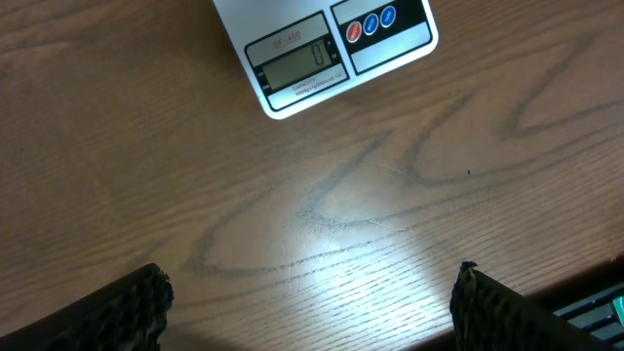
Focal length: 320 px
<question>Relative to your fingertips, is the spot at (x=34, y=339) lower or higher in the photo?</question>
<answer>lower</answer>
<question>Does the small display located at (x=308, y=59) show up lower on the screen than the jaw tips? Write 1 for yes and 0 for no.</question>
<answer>0</answer>
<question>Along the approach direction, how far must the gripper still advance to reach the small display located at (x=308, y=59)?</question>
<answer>roughly 7.5 inches</answer>
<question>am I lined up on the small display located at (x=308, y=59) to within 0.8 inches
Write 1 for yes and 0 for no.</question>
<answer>0</answer>
